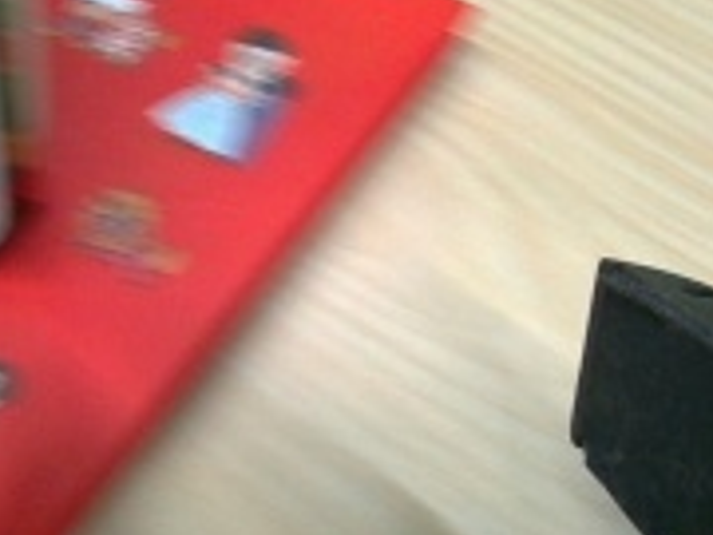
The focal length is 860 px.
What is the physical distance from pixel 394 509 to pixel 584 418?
0.118 ft

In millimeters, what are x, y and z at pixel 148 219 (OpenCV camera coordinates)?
(-32, -7, 128)

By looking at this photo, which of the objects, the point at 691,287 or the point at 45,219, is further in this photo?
the point at 45,219

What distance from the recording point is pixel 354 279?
143mm

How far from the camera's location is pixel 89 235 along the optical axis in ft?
0.409

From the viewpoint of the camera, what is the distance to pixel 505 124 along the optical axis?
0.547 ft

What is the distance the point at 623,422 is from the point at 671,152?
9.0cm

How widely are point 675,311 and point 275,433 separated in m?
0.061

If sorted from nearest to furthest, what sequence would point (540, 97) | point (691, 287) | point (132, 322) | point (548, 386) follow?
1. point (691, 287)
2. point (132, 322)
3. point (548, 386)
4. point (540, 97)

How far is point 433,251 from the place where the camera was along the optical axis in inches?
5.85

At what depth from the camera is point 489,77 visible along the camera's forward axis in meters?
0.173

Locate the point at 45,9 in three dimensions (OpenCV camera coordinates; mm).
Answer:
(-56, -47, 147)

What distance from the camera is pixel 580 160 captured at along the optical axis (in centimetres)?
16.5

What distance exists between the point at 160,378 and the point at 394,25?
0.081 metres

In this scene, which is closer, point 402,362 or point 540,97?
point 402,362

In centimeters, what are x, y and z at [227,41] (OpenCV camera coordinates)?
(-2.3, -4.0, 15.1)

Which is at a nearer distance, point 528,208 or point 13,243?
point 13,243

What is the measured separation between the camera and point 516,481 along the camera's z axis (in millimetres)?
130

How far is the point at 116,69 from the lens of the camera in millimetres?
143

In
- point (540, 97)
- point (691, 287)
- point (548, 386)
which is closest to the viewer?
point (691, 287)

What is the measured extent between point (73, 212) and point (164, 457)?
0.039 meters

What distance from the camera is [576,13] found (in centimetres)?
18.6

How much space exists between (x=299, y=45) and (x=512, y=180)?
4.5 centimetres
